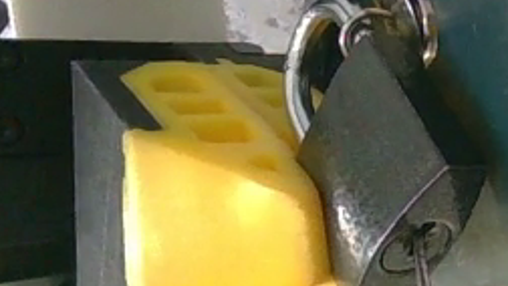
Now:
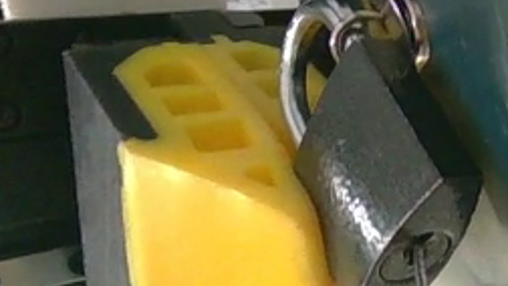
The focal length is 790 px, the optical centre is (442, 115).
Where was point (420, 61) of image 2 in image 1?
moved
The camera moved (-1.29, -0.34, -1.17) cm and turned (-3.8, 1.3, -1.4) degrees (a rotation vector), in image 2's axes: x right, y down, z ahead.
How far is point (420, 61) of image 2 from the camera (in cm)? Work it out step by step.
Same point in image 1: it moved, so can't triangulate
Estimated depth ≈ 11.2 cm
